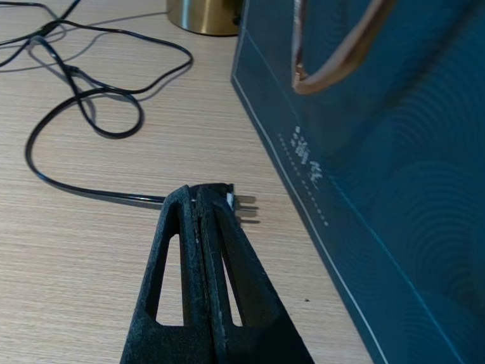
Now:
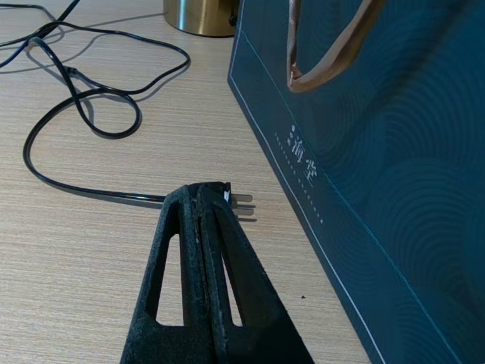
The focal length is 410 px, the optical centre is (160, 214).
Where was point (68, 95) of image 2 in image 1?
[70, 94]
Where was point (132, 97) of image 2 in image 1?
[134, 97]
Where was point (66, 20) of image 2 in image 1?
[68, 19]
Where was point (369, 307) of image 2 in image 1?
[374, 311]
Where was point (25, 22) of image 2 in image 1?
[27, 20]
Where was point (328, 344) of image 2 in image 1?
[332, 348]
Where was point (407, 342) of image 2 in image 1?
[413, 348]
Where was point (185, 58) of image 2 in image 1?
[188, 57]
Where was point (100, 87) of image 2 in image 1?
[102, 87]
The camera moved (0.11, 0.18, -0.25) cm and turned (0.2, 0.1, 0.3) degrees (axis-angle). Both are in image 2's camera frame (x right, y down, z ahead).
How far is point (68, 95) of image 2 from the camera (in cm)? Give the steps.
Match in image 1: (70, 94)
Lens distortion: small
Corrected for the turn = (70, 94) rotated by (-0.2, -0.1, -0.3) degrees = (69, 96)
Parallax in x = 69 − 68 = 1 px, too small to triangulate
Depth by eye ≈ 37.5 cm
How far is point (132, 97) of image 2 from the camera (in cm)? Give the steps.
Match in image 1: (134, 97)
Lens distortion: small
Corrected for the turn = (134, 97) rotated by (-0.2, -0.1, -0.3) degrees = (133, 99)
Parallax in y = 99 − 97 = 2 px, too small to triangulate
Depth by eye ≈ 37.2 cm
